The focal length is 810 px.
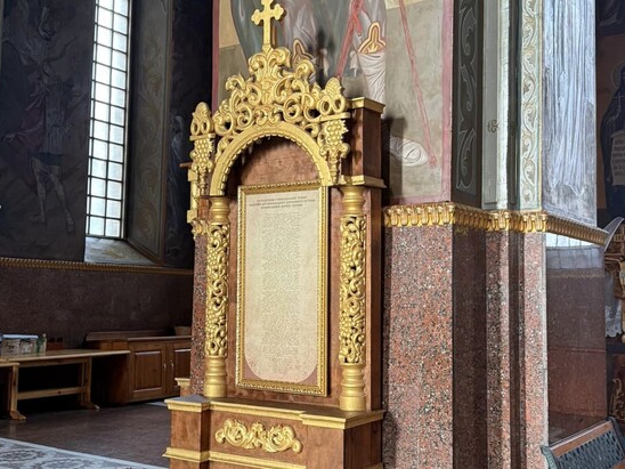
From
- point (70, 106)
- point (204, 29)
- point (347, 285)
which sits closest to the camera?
point (347, 285)

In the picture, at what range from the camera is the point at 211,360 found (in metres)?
5.49

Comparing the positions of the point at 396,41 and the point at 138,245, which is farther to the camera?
the point at 138,245

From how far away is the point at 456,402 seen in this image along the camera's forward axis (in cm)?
486

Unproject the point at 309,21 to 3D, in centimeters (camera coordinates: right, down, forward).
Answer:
(-2, -149, 568)

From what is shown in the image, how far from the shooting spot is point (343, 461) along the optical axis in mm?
4680

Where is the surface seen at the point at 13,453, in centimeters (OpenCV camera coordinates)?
(-321, 235, 879)

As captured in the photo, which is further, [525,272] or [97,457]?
[97,457]

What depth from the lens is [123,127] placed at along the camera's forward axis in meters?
14.9

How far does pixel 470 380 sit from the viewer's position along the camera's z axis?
5.03m

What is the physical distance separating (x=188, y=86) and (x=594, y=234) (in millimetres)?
10594

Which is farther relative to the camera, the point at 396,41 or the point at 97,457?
the point at 97,457

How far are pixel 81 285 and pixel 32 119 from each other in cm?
271

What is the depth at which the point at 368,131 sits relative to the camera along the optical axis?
16.5 ft

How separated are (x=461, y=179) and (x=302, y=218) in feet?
3.42

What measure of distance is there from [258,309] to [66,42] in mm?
9355

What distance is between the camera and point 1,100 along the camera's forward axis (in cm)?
1208

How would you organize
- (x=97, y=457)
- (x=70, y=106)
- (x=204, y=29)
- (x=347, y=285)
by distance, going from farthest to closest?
(x=204, y=29) > (x=70, y=106) > (x=97, y=457) > (x=347, y=285)

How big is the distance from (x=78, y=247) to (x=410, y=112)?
9.18m

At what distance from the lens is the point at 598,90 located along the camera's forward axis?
1205 centimetres

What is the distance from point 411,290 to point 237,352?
4.19ft

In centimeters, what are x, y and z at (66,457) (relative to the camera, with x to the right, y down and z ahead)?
(-258, 234, 860)

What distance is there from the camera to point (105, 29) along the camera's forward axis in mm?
14642
